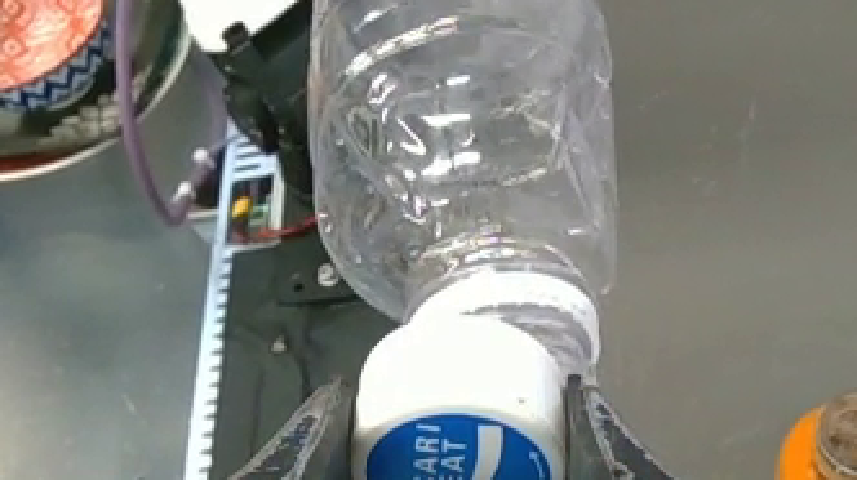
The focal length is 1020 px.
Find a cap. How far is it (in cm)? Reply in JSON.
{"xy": [458, 411], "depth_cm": 12.6}
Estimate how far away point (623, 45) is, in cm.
68.3
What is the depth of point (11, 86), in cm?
64.9
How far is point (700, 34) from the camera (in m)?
0.68
